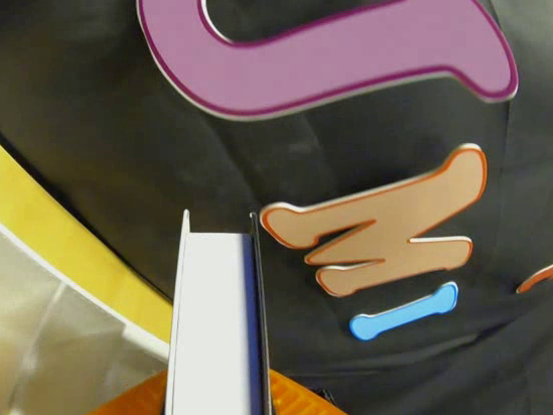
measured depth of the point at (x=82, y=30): 24.3 centimeters.
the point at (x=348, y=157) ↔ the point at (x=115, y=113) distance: 27.1 centimeters.
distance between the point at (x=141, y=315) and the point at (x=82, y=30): 54.3 centimeters.
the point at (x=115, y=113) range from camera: 31.3 centimeters.
